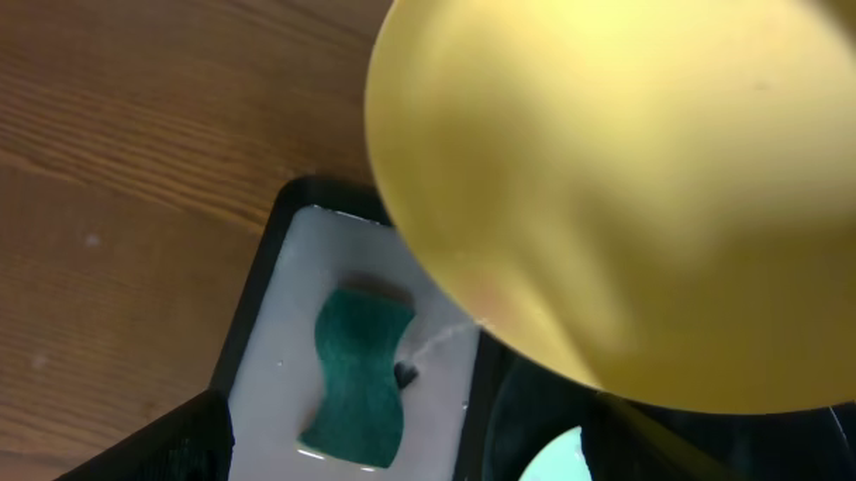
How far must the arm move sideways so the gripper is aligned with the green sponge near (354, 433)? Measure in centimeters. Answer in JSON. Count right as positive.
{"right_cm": -3.6}

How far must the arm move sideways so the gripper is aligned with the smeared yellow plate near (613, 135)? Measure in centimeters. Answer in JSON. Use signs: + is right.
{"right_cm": 6.6}

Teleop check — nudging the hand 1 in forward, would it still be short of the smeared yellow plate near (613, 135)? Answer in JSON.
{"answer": true}

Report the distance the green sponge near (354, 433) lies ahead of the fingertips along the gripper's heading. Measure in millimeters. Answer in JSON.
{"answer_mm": 150}

